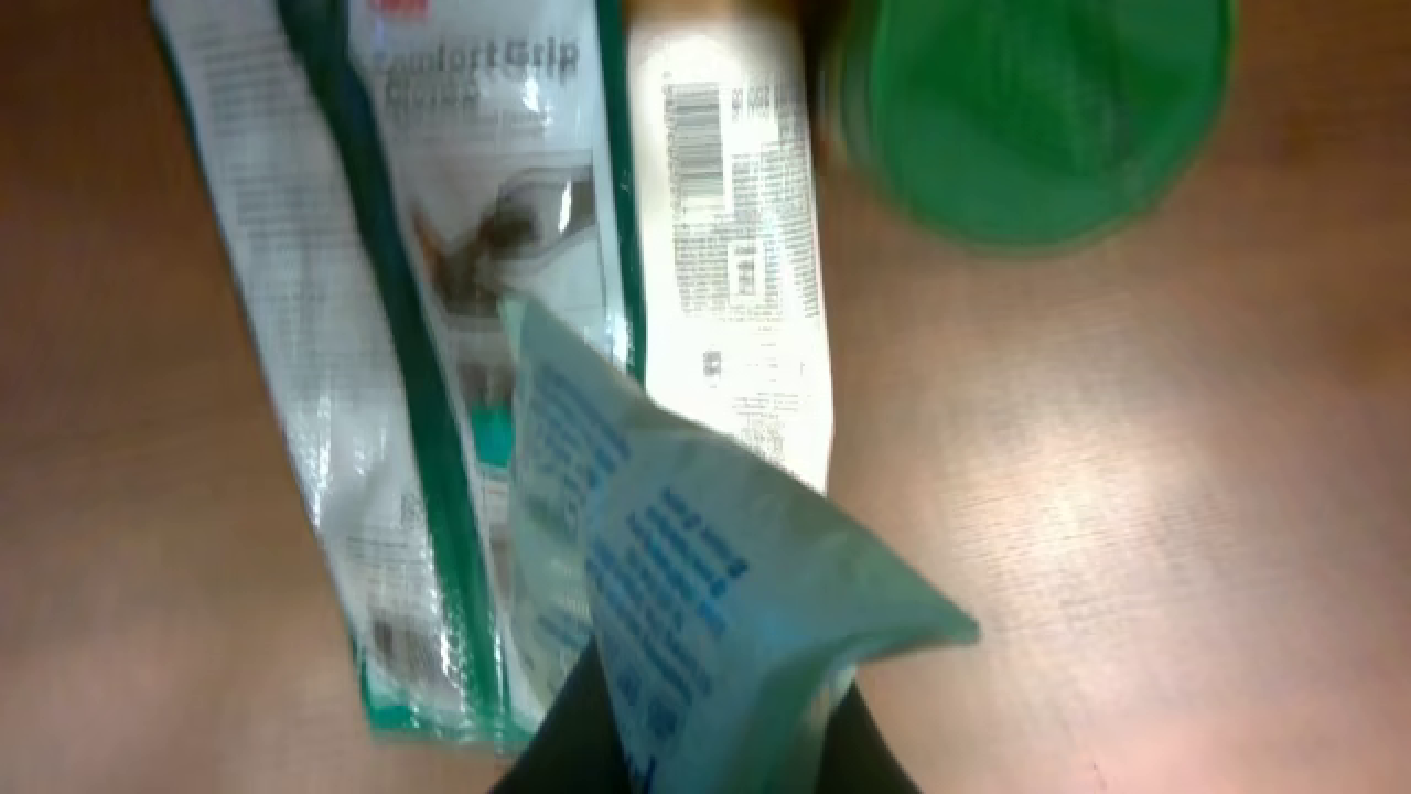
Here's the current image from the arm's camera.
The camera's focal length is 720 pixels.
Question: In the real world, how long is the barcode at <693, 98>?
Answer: Somewhere around 0.029 m.

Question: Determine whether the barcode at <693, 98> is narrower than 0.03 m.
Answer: Yes.

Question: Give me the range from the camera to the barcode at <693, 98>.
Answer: About 0.163 m from the camera.

